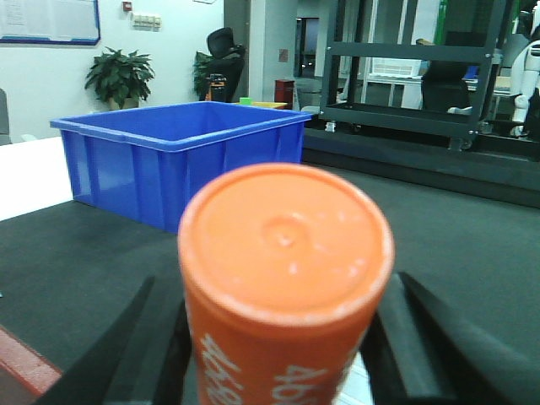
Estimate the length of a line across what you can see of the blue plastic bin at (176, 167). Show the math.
Real size ~ 52.6 cm
Endpoints: (70, 179), (301, 155)
Size in the image = sqrt((301 - 70)**2 + (179 - 155)**2) = 232 px
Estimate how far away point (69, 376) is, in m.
0.074
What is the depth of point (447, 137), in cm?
177.6
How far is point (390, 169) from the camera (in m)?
1.089
